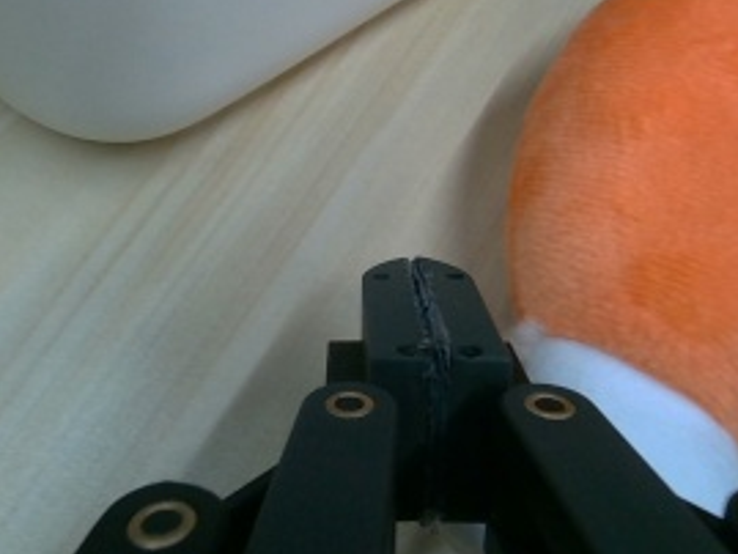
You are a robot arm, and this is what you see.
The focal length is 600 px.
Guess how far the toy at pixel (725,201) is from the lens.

9.9 cm or so.

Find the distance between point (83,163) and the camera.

Approximately 13.9 cm.

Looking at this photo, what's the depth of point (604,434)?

Point (604,434) sits about 6.6 cm away.

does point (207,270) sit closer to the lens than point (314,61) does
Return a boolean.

True

